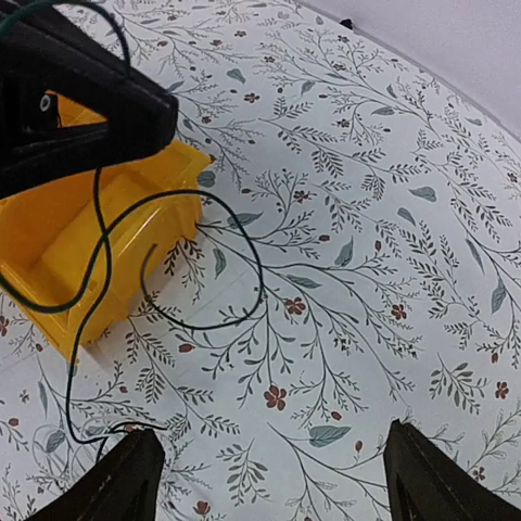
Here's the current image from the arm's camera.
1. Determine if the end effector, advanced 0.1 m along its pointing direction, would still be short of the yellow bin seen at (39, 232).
yes
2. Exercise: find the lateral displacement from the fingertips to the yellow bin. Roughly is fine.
left 0.20 m
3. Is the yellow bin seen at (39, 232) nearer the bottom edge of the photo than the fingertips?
no
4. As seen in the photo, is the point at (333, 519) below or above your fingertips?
below
